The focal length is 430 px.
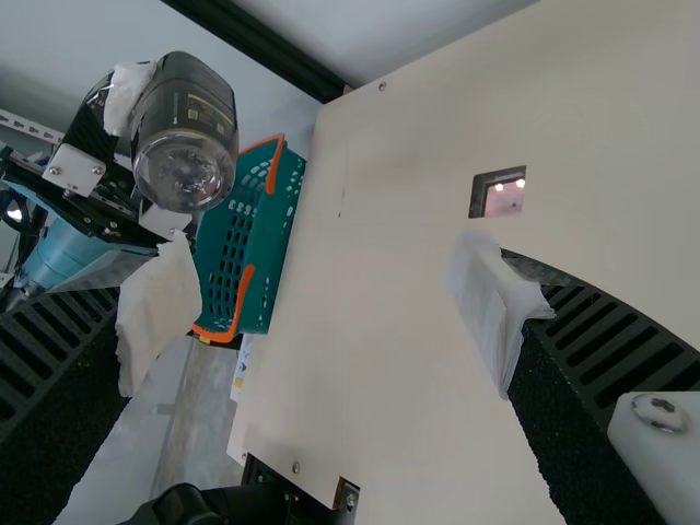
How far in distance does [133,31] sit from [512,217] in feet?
2.448

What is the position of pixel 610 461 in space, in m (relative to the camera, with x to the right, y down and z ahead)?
(0.035, 0.027, 0.058)

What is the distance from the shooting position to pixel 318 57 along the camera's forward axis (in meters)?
0.724

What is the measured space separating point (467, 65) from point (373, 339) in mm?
356

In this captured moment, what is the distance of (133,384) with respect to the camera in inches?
3.33

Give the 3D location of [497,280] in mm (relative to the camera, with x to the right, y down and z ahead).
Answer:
(30, 4, 89)

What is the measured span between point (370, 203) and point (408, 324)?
0.189 m

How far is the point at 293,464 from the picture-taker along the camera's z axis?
581mm

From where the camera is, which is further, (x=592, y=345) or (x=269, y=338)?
(x=269, y=338)

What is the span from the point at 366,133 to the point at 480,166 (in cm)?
23.1

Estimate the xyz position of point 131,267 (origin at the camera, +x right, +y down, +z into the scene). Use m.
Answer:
(-0.048, 0.001, 0.094)

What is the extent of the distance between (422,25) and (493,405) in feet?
1.694

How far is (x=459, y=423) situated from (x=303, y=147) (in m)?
0.829

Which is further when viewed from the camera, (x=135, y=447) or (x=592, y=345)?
(x=135, y=447)

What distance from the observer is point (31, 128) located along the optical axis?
3.377 feet

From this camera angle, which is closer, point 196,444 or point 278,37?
point 278,37

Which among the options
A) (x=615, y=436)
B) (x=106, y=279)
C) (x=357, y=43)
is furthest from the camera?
(x=357, y=43)

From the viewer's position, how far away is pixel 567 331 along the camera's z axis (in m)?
0.075

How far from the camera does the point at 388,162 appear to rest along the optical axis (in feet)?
1.937

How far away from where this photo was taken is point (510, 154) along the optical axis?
0.443 metres

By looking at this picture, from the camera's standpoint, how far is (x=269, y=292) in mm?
730

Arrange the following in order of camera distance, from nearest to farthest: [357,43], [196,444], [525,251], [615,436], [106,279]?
[615,436], [106,279], [525,251], [357,43], [196,444]

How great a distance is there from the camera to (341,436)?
525mm
